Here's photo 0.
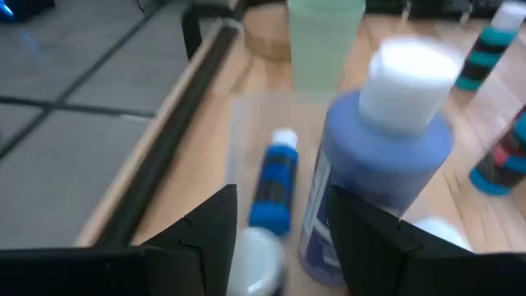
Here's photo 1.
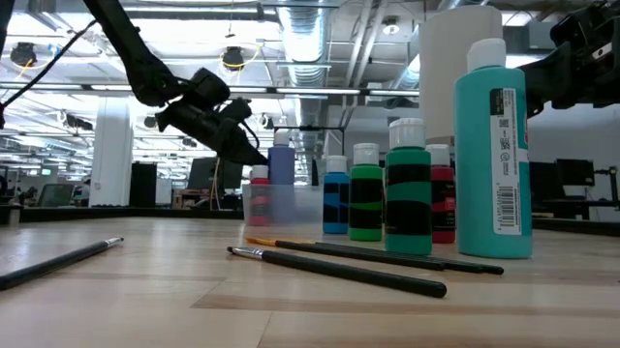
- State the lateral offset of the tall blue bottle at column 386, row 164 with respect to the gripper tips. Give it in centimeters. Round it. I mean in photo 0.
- Right 3 cm
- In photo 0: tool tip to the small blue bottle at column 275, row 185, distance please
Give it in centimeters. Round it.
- ~10 cm
